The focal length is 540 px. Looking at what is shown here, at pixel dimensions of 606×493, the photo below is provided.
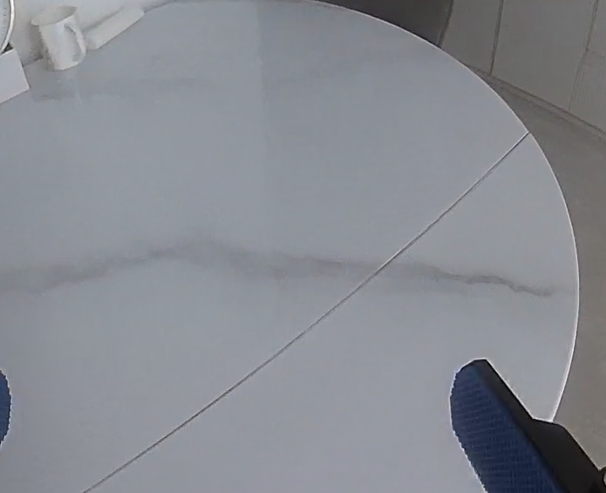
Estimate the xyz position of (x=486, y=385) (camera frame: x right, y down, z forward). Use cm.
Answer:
(3.9, 2.9, 10.4)

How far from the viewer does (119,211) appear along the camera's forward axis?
2.016 feet

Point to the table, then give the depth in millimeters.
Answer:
(196,183), 647 millimeters

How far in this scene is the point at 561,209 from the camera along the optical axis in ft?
2.013

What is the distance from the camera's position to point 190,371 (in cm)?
47.4

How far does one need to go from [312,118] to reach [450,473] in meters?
0.510

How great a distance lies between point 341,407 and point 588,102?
199.1cm

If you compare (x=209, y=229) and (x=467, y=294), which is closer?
(x=467, y=294)

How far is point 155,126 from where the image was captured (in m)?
0.733

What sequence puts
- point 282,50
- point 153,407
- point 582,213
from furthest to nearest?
1. point 582,213
2. point 282,50
3. point 153,407

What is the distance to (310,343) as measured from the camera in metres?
0.496

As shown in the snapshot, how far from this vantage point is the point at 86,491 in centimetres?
38.8

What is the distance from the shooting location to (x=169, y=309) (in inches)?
20.51

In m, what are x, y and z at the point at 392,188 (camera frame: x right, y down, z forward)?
(0.109, -0.068, 0.639)

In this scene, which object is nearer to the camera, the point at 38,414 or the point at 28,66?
the point at 38,414

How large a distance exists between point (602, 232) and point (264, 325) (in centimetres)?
152.9

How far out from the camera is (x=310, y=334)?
503 millimetres

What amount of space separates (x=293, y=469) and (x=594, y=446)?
1.083m
